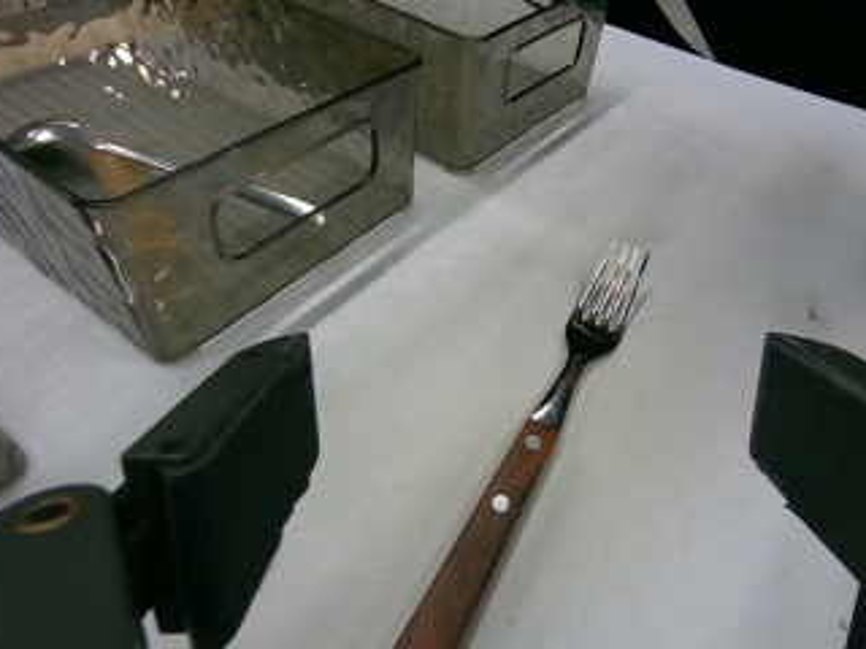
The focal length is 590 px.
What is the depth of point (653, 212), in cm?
33.0
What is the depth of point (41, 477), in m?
0.191
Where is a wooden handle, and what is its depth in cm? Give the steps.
Location: (447, 607)
Edge pixels: (463, 532), (501, 553)
Apparent size = √((501 − 463)² + (553 − 532)²) = 43 px
Actual size ≈ 1.3 cm
Distance from the camera = focal length × actual size ÷ apparent size = 590 × 1.3 ÷ 43 = 17.8 cm
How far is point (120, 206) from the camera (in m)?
0.174
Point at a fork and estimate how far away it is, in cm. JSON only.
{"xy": [596, 328], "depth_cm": 26.0}
